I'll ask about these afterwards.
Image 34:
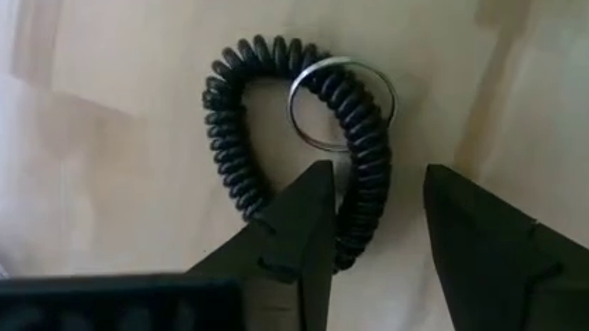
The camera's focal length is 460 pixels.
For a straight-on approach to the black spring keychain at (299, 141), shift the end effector 2.1 cm to the left and 1.0 cm up.
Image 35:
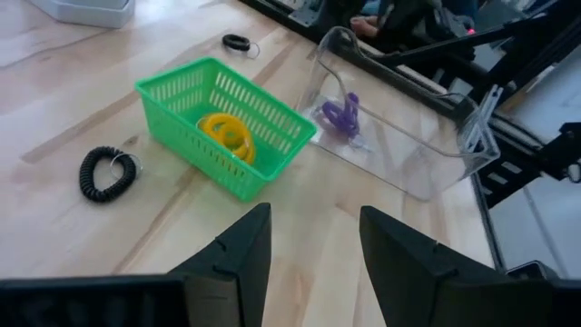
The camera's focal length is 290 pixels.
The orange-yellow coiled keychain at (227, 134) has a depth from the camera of 32.9 cm.
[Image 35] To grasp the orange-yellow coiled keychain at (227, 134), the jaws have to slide left.
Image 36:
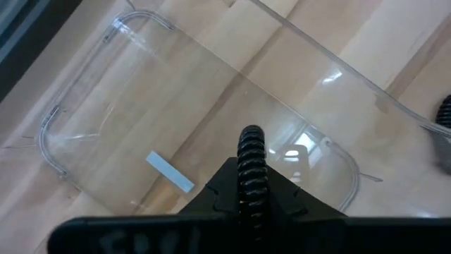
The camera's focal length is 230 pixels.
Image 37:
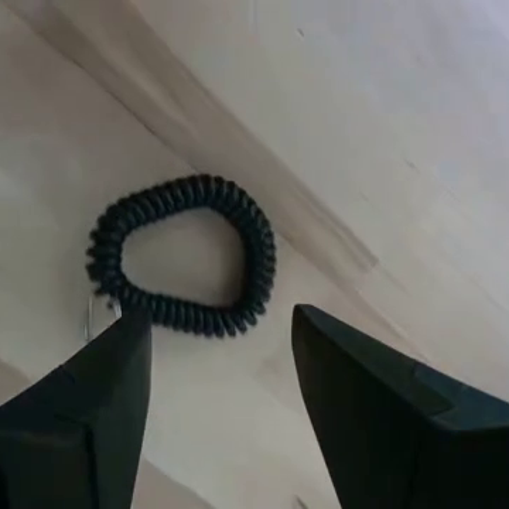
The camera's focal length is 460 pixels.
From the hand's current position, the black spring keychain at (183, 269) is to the left.
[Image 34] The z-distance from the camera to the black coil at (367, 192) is 10.2 cm.
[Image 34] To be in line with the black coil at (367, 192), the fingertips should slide 0.5 cm to the left.
